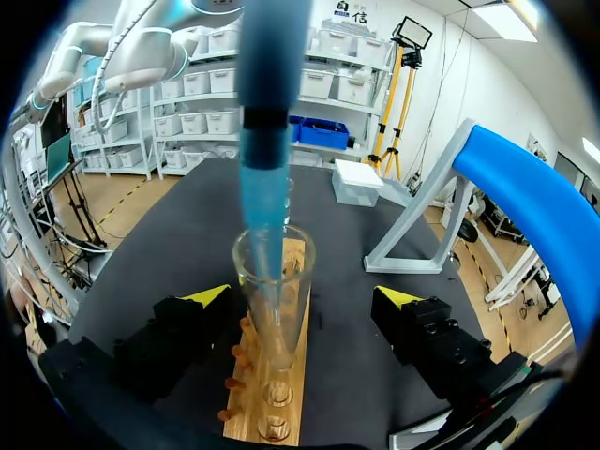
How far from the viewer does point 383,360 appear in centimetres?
18.6

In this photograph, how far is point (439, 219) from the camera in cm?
197.7

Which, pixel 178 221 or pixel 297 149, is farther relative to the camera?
pixel 297 149

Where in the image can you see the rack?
(279,412)

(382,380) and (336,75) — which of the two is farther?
(336,75)

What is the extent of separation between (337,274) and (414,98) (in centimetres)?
236.7

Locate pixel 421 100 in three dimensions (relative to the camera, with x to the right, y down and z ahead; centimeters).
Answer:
(136.5, -136.9, 169.9)

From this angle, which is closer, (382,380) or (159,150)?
(382,380)

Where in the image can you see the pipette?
[267,112]

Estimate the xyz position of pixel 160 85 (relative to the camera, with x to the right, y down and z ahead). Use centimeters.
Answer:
(-166.0, -154.0, 143.8)

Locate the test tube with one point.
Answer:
[273, 300]

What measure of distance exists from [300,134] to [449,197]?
2173 millimetres

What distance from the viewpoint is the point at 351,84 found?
50.38 inches

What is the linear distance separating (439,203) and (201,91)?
3.10 metres

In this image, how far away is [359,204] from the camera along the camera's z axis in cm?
47.2

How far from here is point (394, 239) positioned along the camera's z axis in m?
0.27

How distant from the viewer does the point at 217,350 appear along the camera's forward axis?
0.588 feet

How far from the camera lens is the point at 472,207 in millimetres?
1831

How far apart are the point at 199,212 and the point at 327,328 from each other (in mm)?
335

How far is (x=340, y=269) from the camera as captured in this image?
1.009 ft
